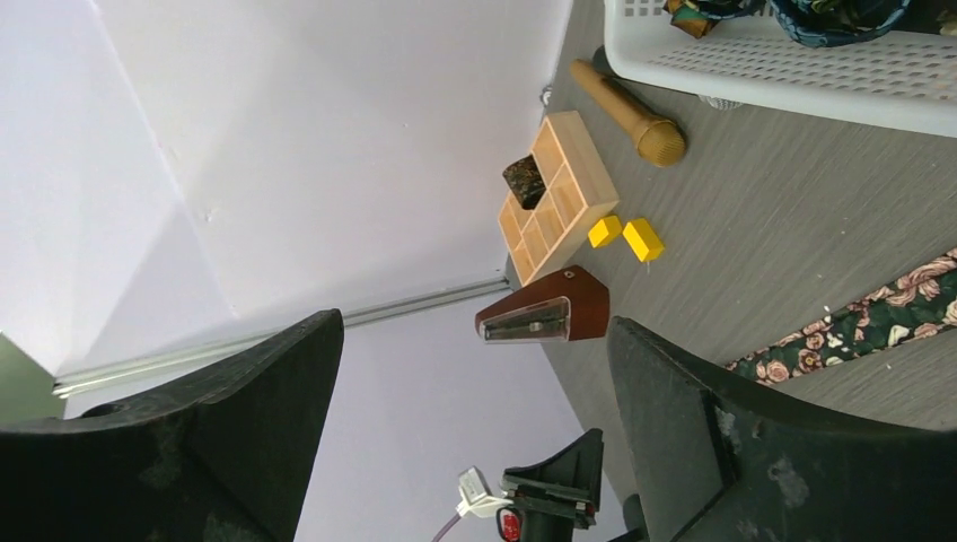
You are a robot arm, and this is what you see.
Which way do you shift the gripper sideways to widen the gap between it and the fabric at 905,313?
left

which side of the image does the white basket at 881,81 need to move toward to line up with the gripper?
left

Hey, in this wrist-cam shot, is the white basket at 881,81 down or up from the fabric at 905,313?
up

